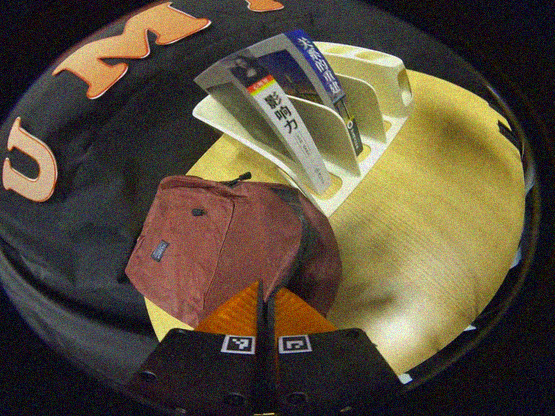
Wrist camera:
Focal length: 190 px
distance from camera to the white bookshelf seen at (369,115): 21.5cm
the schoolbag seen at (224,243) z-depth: 27.4cm
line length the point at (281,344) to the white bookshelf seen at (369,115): 30.1cm
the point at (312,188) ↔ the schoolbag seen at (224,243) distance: 16.5cm
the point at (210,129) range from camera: 49.5cm
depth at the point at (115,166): 34.7cm
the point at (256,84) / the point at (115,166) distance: 47.9cm
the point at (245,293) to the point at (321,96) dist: 24.2cm
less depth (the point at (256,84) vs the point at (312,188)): the point at (256,84)
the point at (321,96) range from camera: 18.0cm
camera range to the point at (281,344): 5.9cm
